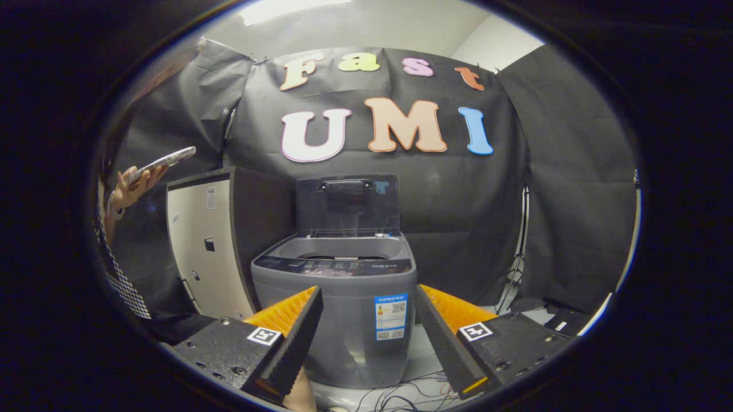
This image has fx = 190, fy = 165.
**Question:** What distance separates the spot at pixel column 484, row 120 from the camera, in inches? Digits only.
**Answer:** 26

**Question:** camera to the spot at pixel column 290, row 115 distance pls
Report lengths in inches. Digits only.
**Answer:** 25

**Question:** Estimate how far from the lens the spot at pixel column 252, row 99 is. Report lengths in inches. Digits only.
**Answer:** 24

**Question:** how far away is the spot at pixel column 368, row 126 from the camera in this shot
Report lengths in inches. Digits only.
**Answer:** 25

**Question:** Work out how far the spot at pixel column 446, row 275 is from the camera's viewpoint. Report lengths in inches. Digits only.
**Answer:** 28

